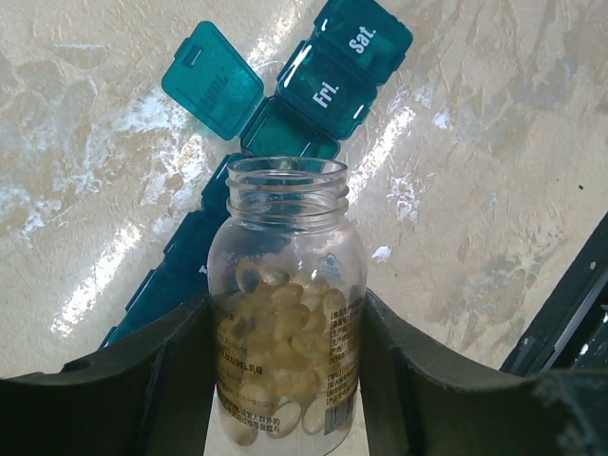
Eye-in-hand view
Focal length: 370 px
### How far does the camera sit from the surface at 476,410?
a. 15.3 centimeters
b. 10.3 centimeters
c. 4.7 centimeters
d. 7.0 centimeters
c.

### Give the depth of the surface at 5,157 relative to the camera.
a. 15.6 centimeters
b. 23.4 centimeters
a.

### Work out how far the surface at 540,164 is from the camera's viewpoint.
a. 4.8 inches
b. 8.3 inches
b.

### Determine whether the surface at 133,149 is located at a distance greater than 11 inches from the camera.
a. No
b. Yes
a.

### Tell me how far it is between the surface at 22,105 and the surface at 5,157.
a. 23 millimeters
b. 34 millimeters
a.

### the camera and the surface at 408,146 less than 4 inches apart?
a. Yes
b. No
b.

